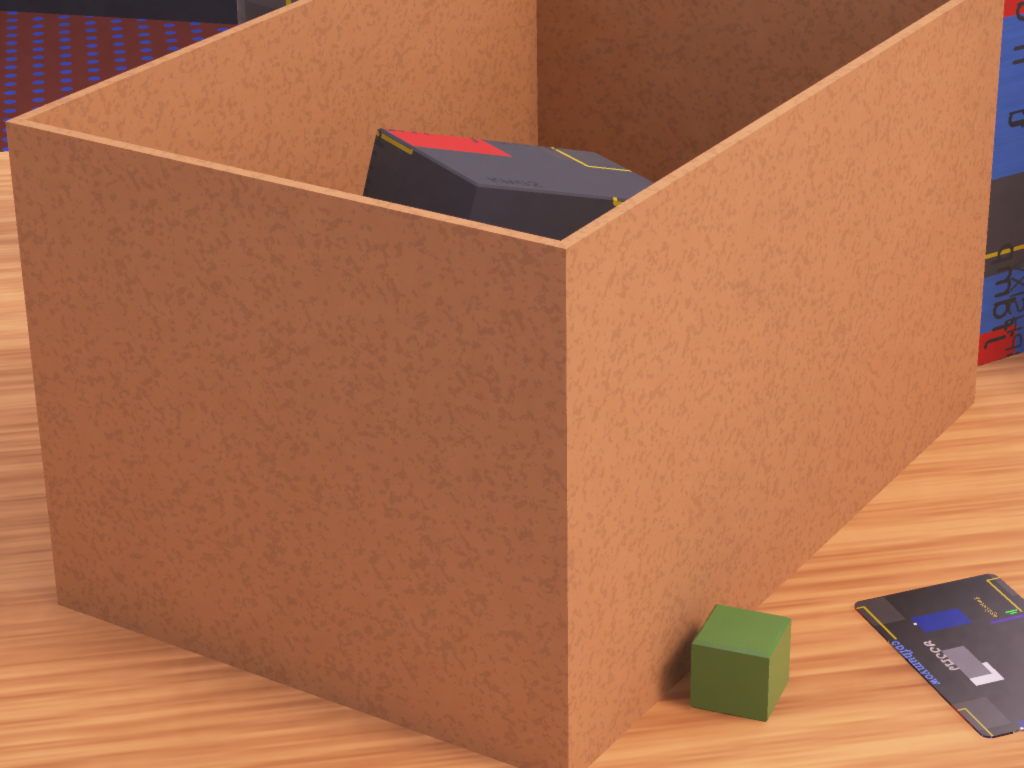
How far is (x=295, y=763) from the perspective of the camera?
2.394ft

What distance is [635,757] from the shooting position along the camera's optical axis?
0.730 meters

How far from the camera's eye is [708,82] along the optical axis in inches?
37.45

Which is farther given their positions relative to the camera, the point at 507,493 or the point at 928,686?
the point at 928,686

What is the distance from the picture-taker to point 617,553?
71.1cm

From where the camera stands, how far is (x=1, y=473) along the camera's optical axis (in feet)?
2.961

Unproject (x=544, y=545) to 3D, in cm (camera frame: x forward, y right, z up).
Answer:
(68.8, 0.9, -4.5)

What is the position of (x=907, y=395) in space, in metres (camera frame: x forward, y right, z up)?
(0.881, 0.143, -0.004)

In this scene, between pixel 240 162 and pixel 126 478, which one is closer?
pixel 126 478

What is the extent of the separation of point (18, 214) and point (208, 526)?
113 millimetres

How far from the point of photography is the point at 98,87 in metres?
0.771

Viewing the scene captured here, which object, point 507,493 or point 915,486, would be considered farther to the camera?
point 915,486

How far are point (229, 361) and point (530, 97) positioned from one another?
0.988 ft

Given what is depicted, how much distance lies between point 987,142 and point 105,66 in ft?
10.659

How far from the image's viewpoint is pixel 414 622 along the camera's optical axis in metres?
0.727

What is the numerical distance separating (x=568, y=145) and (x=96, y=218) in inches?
12.00

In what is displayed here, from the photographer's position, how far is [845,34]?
0.911 metres
